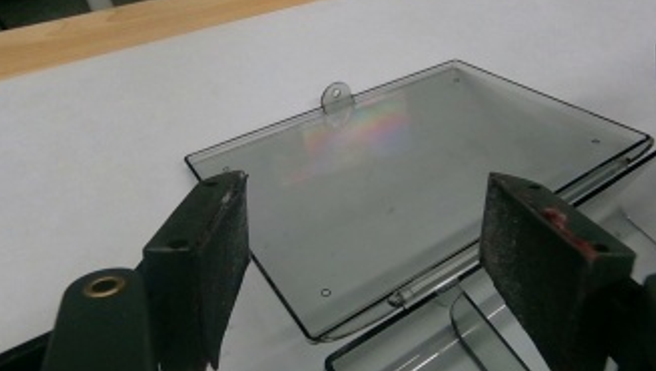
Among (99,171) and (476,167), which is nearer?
(99,171)

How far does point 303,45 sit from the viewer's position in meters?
0.28

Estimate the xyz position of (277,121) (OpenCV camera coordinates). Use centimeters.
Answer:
(-2.8, -3.5, 23.9)

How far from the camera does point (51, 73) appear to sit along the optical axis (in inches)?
9.57

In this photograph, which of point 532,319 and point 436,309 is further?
point 436,309

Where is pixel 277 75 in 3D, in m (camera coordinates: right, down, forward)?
(-0.030, -0.067, 0.262)

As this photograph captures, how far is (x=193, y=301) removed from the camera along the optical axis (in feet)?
0.21

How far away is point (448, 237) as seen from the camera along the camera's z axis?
8.05 inches

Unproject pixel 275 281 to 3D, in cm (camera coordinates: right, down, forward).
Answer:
(-2.2, 4.0, 18.3)

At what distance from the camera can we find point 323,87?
26.0cm

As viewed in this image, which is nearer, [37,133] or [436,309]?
[436,309]

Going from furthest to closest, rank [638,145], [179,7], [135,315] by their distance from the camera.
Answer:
[179,7] → [638,145] → [135,315]

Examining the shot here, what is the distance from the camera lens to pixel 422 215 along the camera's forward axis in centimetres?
21.1

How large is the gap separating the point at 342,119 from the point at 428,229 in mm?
80

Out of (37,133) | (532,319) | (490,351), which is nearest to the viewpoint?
(532,319)

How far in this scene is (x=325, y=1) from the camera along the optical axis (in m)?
0.32

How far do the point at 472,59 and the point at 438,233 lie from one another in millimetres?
146

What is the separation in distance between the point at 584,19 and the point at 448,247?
0.845 feet

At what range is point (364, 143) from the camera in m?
0.23

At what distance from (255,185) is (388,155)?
72 mm

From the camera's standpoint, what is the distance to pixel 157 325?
0.06 meters

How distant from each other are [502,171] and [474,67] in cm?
8.7

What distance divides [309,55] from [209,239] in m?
0.23
